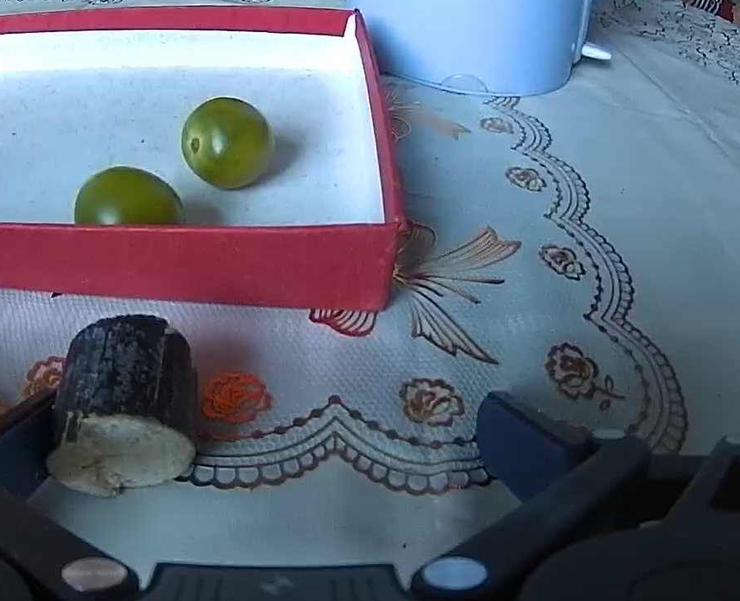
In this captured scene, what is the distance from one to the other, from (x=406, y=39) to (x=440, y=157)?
9.9cm

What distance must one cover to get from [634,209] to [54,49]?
12.30 inches

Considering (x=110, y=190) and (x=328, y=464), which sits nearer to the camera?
(x=328, y=464)

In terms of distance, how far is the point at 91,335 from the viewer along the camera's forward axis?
0.391 feet

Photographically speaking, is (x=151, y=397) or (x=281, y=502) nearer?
(x=151, y=397)

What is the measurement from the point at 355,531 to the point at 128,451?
0.056 metres

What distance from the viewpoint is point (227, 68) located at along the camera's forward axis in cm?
30.6

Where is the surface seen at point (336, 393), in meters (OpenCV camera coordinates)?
(-0.009, 0.025, 0.166)

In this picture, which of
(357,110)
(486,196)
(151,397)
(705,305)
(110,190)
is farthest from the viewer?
(357,110)

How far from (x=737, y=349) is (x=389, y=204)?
0.137m

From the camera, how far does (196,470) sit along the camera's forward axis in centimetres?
14.4

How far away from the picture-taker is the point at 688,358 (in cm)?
18.9

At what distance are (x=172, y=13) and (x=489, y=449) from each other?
0.279 m

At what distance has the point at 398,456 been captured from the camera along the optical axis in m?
0.153

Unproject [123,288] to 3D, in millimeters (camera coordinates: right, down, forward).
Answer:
(-75, -3, 176)

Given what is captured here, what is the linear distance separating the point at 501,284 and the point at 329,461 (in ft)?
0.295

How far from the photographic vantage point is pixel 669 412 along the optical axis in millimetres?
171

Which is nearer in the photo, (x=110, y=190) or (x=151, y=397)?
(x=151, y=397)

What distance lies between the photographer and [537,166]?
0.268 metres

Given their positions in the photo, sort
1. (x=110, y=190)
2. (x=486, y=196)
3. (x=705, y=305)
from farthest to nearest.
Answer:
(x=486, y=196) > (x=705, y=305) > (x=110, y=190)

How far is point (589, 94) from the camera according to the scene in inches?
13.55

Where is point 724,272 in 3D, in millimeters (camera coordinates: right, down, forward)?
(149, -8, 225)

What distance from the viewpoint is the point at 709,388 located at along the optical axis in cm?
18.0
